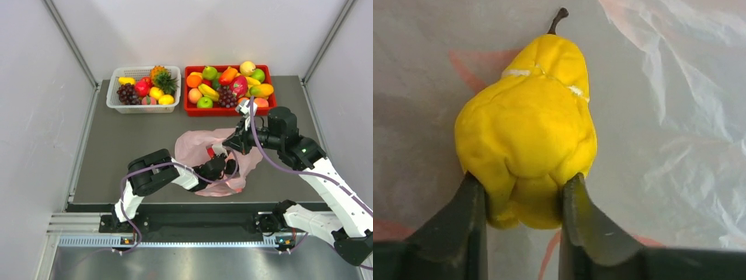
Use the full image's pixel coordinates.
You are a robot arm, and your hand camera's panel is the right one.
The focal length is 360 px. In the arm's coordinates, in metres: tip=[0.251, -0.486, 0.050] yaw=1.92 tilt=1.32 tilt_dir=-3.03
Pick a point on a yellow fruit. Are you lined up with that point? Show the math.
Yellow fruit: at (528, 128)
Spot straight below the gripper: (526, 179)
Offset right in the picture ≈ -0.026 m
Offset up in the picture ≈ 0.007 m
Picture right, in the arm's axes = (cos(yaw), sin(yaw)) = (cos(1.92), sin(1.92)) = (-0.342, 0.940)
Picture up, in the arm's axes = (-sin(yaw), cos(yaw)) = (-0.940, -0.342)
Move = offset right × picture right + offset up × picture up = -0.026 × (-0.342, 0.940) + 0.007 × (-0.940, -0.342) = (0.002, -0.027) m
Target = tip + move = (0.251, -0.486) + (0.002, -0.027) = (0.253, -0.513) m
Length of the move = √(0.002² + (-0.027)²) = 0.027 m
Lined up (within 0.02 m)? 0.027 ≥ 0.02, so no
